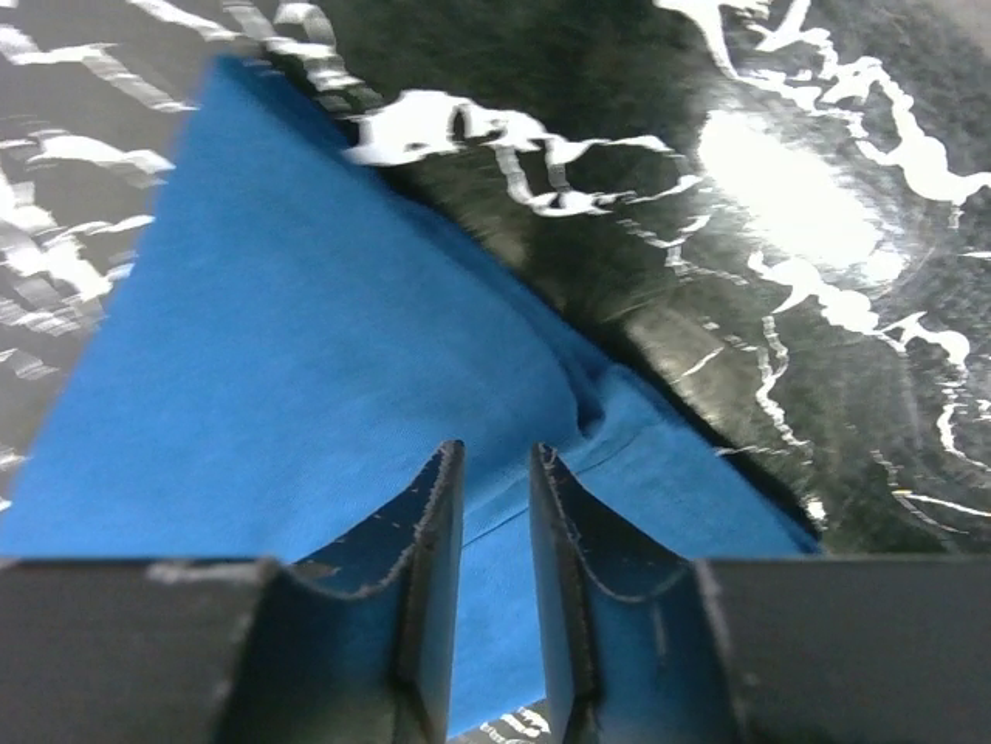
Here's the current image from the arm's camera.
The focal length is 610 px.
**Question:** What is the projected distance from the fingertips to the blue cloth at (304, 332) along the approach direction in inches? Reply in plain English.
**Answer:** Close to 1.7in.

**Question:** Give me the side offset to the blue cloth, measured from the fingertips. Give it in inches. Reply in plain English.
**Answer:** 2.2in left.

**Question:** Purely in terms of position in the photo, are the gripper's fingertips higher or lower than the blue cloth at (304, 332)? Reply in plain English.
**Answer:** In the photo, the gripper's fingertips appear lower than the blue cloth at (304, 332).

